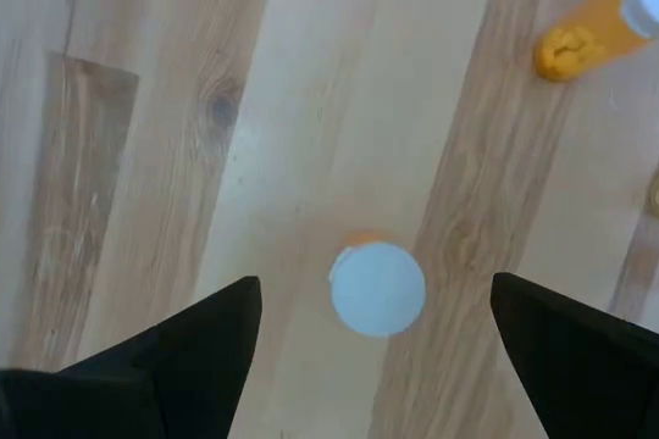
### Ranked by vertical place in the image, with rank 1 nearest the top edge, which of the small bottle located at (x=609, y=28) or the white cap located at (x=376, y=276) has the higher-numbered rank?
the white cap

### If this image were projected onto a thin translucent screen, which side of the small bottle located at (x=609, y=28) would the white cap located at (x=376, y=276) seem to be on, left or right, to someone standing behind the screen?
right

### Which way, rightward or leftward in the camera's view, must the small bottle located at (x=609, y=28) be slid to knock into the white cap located at (x=376, y=276)?
leftward

### Cropping slivers off the image's upper edge, which object is lost sooner, the white cap located at (x=376, y=276) or the small bottle located at (x=609, y=28)?
the small bottle

